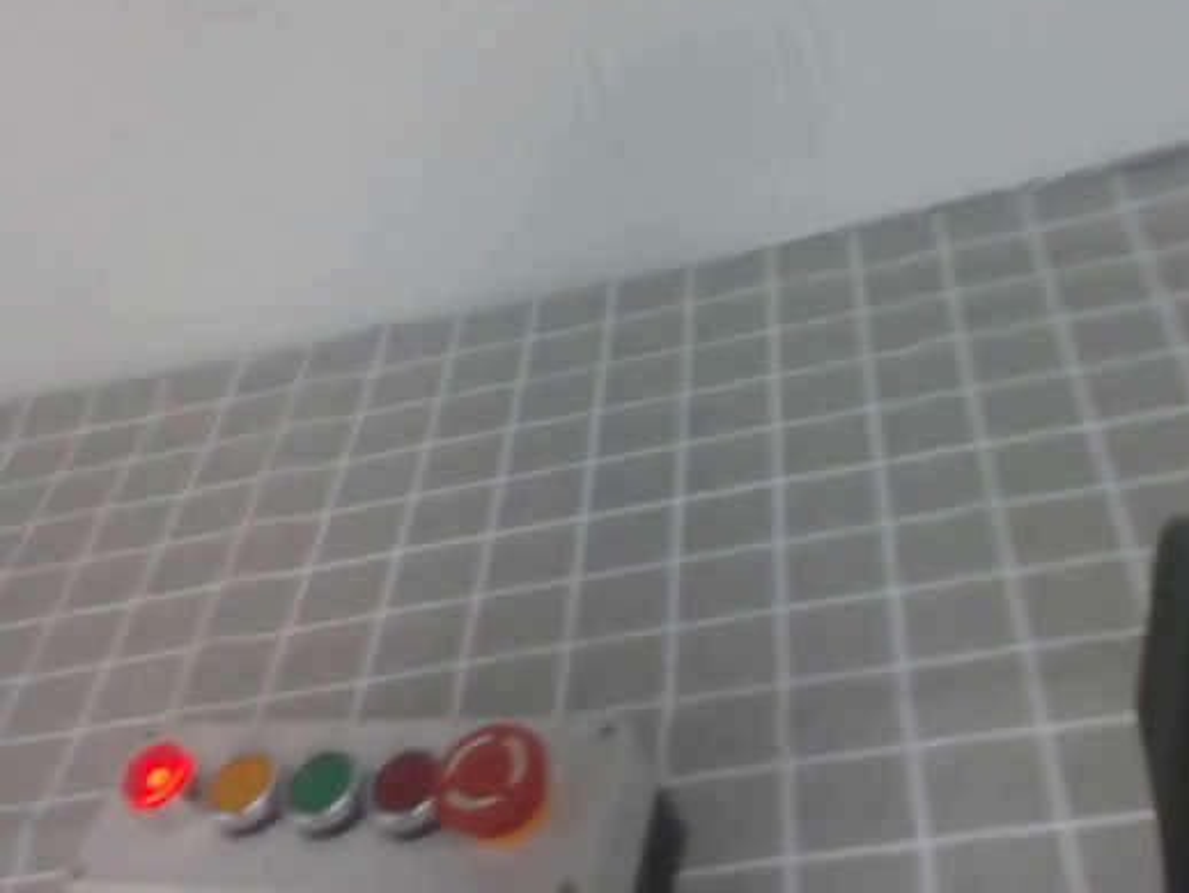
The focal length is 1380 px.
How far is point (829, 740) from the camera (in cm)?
51.9
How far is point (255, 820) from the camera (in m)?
0.47
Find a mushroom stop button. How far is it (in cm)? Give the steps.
Pixel: (492, 774)
Opposite edges: (434, 781), (549, 781)
Apparent size = 549 - 434 = 115 px
True size ≈ 3.7 cm
Distance from the camera = focal length · true size / apparent size = 1380 · 3.7 / 115 = 44.4 cm
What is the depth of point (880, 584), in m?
0.57
